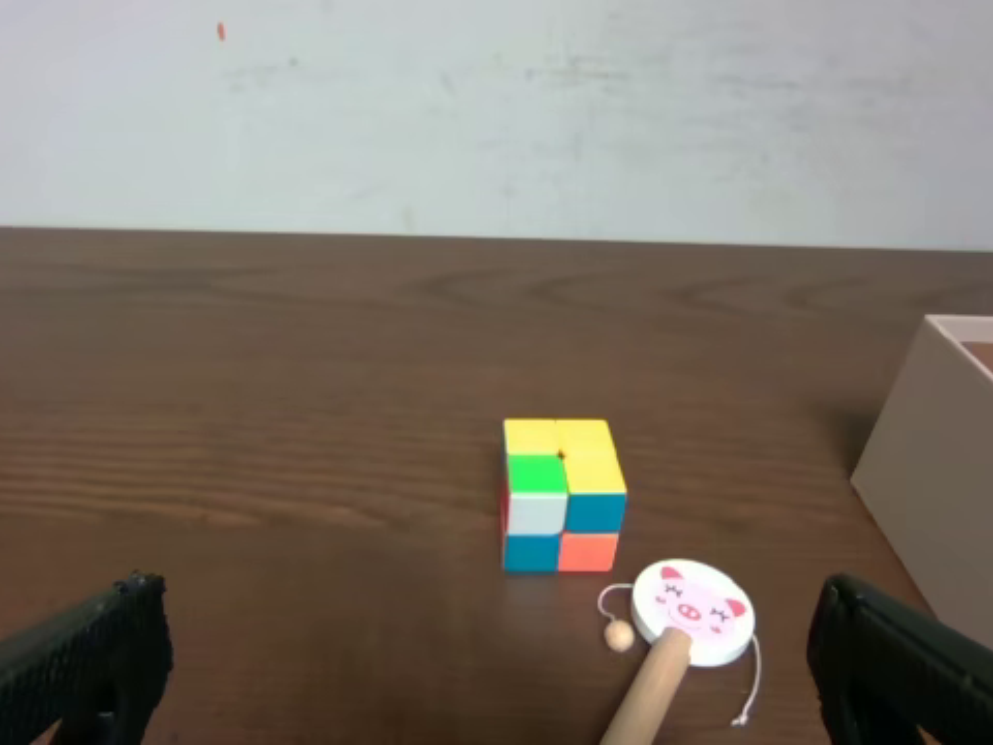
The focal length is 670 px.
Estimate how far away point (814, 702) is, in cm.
25.8
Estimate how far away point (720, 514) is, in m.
0.340
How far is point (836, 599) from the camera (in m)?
0.093
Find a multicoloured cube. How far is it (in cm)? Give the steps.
Location: (565, 495)
Edge pixels: (564, 421), (564, 570)
Size in the image = 570 - 421 = 149 px
Real size ≈ 6.7 cm
Distance = focal length * real size / size in the image = 670 * 6.7 / 149 = 30.1 cm
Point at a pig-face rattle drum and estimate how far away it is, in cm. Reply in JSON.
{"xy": [694, 613], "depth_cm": 27.7}
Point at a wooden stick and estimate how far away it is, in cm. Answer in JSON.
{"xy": [644, 706], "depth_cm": 24.2}
